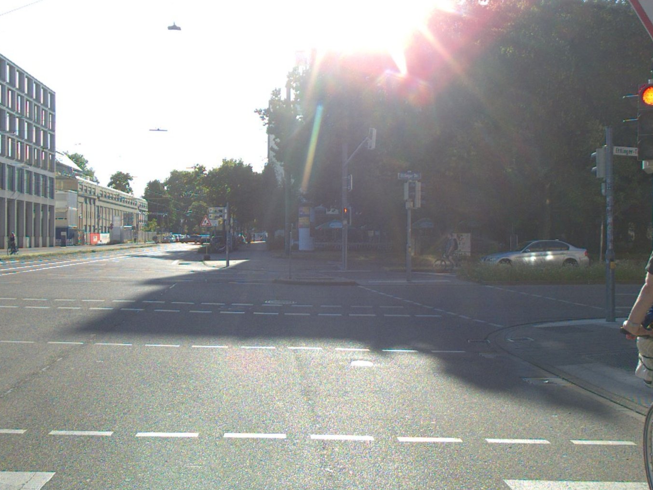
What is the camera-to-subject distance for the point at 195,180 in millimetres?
77829

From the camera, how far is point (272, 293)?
21027 mm

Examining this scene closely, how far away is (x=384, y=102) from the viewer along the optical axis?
47457 millimetres

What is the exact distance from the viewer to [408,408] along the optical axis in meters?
7.61

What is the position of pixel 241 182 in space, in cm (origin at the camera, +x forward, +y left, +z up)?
(7472, 820, 574)

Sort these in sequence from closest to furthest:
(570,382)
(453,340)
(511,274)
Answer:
(570,382), (453,340), (511,274)

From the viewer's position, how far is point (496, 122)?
42.3 meters

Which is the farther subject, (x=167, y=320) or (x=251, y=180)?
(x=251, y=180)

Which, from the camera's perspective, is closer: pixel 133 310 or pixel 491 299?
pixel 133 310

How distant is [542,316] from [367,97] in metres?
33.5

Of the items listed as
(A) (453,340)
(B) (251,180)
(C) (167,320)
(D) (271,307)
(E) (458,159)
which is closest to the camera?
(A) (453,340)

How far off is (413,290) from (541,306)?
468cm

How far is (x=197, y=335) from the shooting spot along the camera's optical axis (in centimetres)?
1249

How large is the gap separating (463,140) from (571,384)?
33946mm

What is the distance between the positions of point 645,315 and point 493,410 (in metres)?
3.60

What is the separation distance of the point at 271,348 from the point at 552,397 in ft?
14.3

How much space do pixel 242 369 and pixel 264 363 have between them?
0.57 m

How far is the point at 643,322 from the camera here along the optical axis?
14.1 ft

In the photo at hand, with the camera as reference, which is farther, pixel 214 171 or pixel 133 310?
pixel 214 171

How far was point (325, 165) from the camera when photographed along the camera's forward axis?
1953 inches

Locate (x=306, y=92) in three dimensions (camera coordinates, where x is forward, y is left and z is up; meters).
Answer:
(50.16, 1.29, 9.39)

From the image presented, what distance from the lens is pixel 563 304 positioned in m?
18.9

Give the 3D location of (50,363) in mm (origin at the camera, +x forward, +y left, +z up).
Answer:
(9291, 3357, -1377)
